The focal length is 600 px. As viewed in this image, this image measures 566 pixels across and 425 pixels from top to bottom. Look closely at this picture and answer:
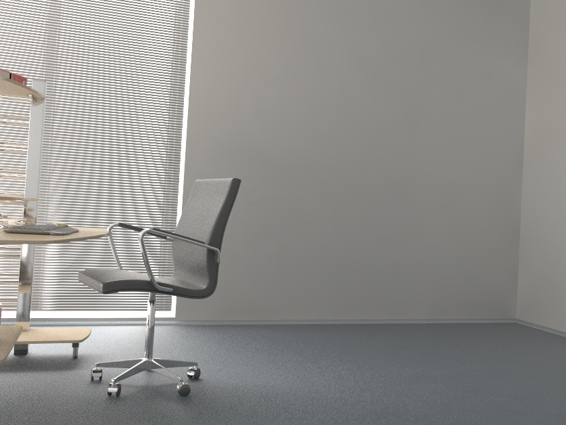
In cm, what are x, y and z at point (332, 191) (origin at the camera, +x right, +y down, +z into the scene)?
(41, -17, 493)

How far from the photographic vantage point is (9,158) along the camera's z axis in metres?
4.28

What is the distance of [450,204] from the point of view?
5.26 meters

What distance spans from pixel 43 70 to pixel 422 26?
310 cm

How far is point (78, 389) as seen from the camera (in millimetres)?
2891

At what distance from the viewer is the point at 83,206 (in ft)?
14.5

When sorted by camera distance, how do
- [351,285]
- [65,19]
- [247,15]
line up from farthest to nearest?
[351,285]
[247,15]
[65,19]

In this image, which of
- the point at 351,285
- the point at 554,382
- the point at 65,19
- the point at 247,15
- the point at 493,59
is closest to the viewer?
the point at 554,382

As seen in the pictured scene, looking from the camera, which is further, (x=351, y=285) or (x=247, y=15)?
(x=351, y=285)

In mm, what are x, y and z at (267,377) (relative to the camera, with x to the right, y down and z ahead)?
(-83, 884, 3252)

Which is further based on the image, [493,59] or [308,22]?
[493,59]

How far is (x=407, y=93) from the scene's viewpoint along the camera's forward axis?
511cm

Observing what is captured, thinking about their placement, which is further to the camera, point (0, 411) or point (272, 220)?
point (272, 220)

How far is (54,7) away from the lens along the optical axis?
14.2 ft

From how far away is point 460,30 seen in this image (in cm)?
526

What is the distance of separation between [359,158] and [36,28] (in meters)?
2.64

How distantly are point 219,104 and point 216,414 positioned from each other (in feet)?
8.66

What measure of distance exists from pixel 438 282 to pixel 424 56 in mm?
1978

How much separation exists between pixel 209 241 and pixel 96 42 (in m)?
2.28

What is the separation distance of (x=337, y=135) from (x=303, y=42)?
80cm

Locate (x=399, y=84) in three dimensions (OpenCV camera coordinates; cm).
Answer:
(100, -109, 509)

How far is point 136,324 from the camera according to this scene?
14.6 ft

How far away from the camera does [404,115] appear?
201 inches
